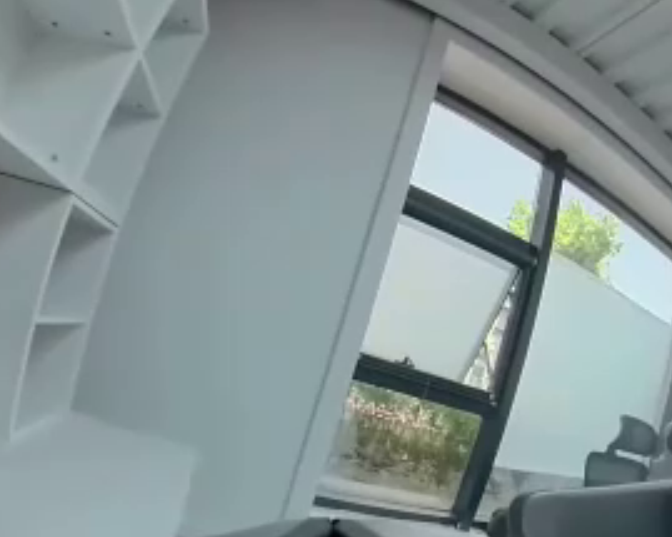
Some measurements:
Question: From the camera's viewpoint, is point (530, 483) closer in than point (633, 335)? Reply YES or NO.
Answer: YES

Question: From where this photo was taken, how far away is point (113, 81), in feet?
Answer: 2.2 ft

Question: What's the range from the camera to point (425, 320), in feet?
Answer: 5.8 ft

